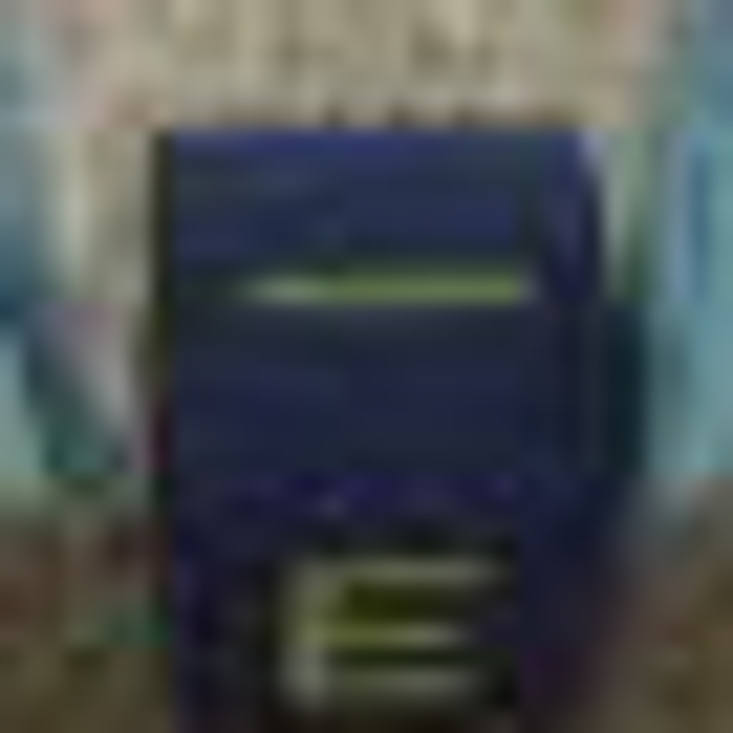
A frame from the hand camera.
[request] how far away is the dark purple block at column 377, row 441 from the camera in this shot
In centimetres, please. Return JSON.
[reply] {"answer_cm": 17.2}
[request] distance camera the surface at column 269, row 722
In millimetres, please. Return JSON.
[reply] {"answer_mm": 183}
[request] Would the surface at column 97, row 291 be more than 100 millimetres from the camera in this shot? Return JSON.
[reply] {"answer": true}
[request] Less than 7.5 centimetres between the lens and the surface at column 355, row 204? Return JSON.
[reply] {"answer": false}
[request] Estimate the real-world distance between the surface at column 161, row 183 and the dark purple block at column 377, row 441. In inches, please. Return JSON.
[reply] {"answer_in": 1.1}
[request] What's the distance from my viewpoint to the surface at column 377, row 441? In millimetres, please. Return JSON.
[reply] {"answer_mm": 172}
